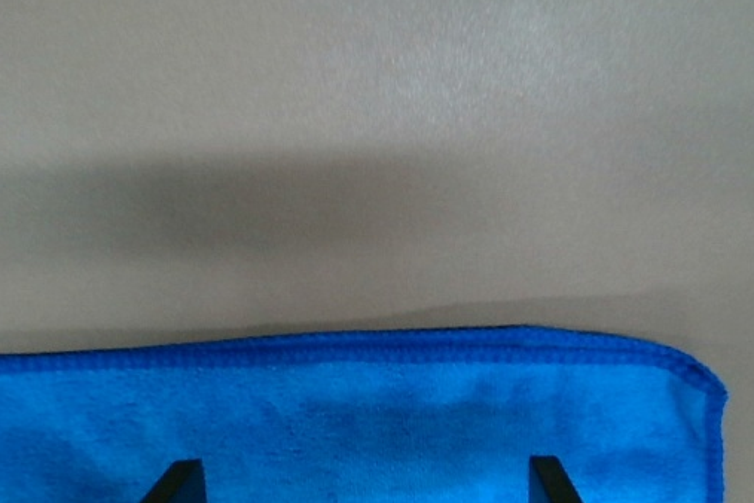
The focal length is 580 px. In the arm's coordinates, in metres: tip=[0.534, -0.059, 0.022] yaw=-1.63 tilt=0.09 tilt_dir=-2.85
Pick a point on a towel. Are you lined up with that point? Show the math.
Towel: pixel (366, 453)
Going straight down, the gripper lands at: (369, 431)
Error right in the picture ≈ -0.001 m
Error up in the picture ≈ -0.008 m
Picture right, in the arm's axes = (cos(yaw), sin(yaw)) = (cos(-1.63), sin(-1.63)) = (-0.059, -0.998)
Picture up, in the arm's axes = (-sin(yaw), cos(yaw)) = (0.998, -0.059)
Move = error right × picture right + error up × picture up = -0.001 × (-0.059, -0.998) + (-0.008) × (0.998, -0.059) = (-0.008, 0.001) m
New position = tip + move = (0.534, -0.059) + (-0.008, 0.001) = (0.526, -0.058) m
Length of the move = √((-0.008)² + 0.001²) = 0.008 m
Lined up (within 0.02 m)? 0.008 < 0.02, so yes
